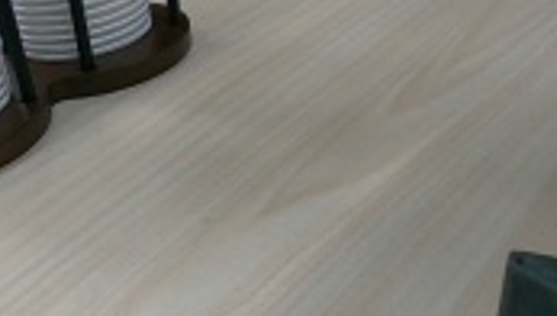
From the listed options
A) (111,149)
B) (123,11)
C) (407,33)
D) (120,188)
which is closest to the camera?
(120,188)

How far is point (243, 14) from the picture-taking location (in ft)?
1.37

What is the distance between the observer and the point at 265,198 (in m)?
0.25

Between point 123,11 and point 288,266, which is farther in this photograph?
point 123,11

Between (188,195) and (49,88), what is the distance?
0.364 ft

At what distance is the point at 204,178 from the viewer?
266 millimetres

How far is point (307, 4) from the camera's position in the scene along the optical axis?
0.42 metres

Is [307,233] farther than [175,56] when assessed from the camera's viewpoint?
No

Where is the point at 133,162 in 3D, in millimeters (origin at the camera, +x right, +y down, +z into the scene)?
(-58, 2, 279)

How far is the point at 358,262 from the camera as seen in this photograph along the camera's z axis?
22.1 centimetres

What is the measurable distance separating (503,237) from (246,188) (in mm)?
85

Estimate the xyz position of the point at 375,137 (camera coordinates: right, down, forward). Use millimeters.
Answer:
(35, -7, 287)

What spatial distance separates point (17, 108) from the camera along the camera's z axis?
0.30 metres

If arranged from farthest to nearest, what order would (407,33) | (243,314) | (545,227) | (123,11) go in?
(407,33), (123,11), (545,227), (243,314)

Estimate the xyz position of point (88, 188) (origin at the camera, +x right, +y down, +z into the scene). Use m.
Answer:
(-0.073, 0.011, 0.263)

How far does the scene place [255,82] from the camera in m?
0.34

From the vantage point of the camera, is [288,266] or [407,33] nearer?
[288,266]

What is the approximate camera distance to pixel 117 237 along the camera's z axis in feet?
0.77

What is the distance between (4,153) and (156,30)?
0.12 m

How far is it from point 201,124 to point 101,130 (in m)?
0.04

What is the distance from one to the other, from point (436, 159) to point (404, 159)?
11mm

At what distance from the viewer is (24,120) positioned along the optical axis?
292 millimetres

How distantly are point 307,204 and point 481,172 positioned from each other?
0.06m
